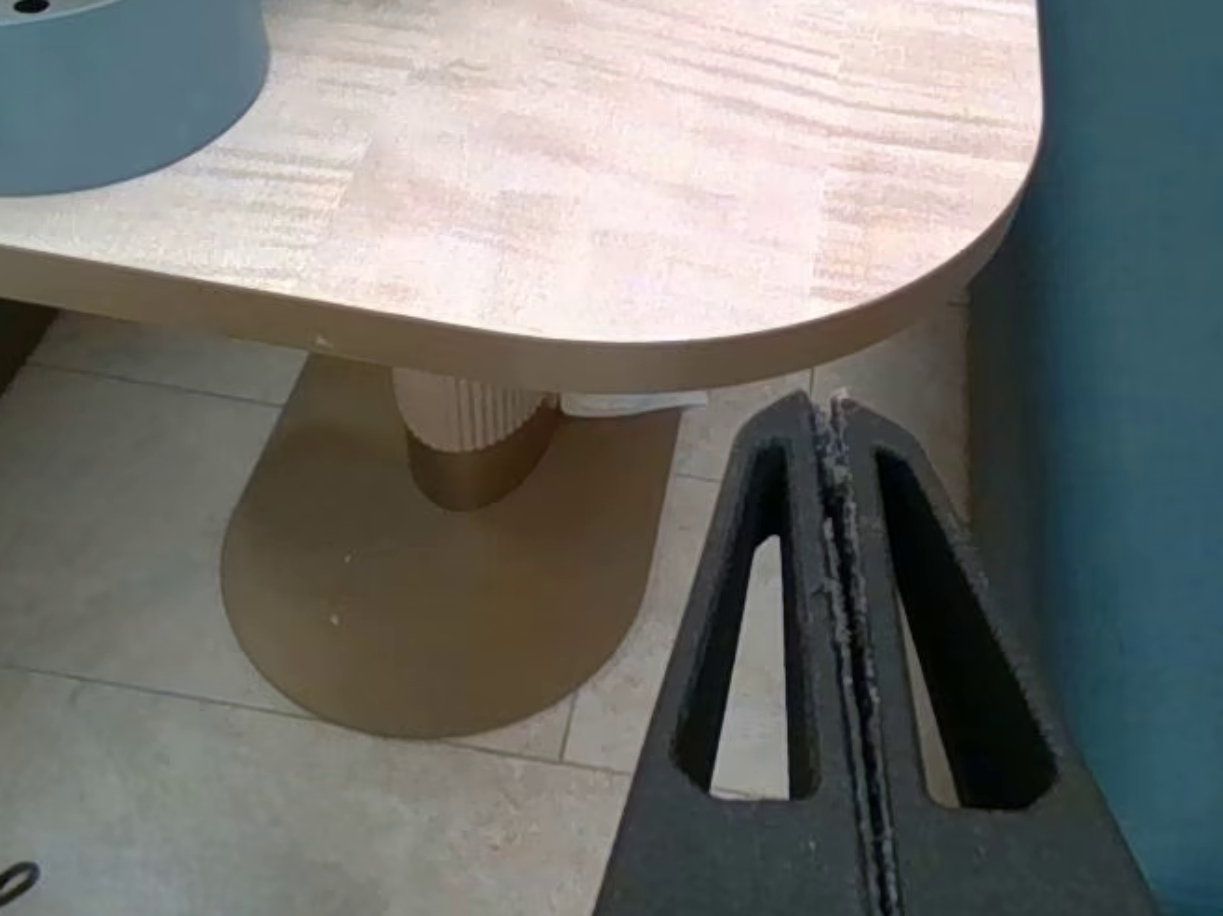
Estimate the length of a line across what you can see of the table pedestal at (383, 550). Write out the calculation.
Real size ≈ 38.8 cm
Endpoints: (229, 527), (645, 589)
Size in pixels = √((645 − 229)² + (589 − 527)²) = 421 px
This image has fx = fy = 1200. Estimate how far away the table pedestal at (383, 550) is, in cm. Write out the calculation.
Depth = focal length × real size ÷ size in pixels = 1200 × 38.8 ÷ 421 = 110.6 cm
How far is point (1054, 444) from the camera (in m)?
0.724
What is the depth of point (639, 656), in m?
1.074
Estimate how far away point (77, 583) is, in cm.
105.9
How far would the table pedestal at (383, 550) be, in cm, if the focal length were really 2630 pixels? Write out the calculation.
Depth = focal length × real size ÷ size in pixels = 2630 × 38.8 ÷ 421 = 242.4 cm
